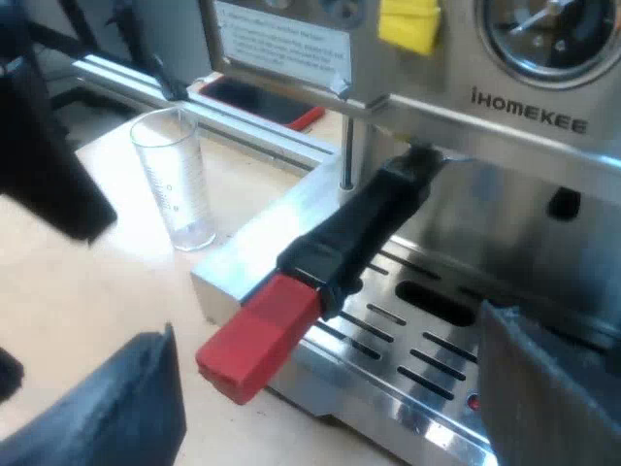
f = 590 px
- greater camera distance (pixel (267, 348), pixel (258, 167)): pixel (258, 167)
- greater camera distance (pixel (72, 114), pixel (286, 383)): pixel (72, 114)
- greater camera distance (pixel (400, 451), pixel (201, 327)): pixel (201, 327)
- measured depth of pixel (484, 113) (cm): 20.5
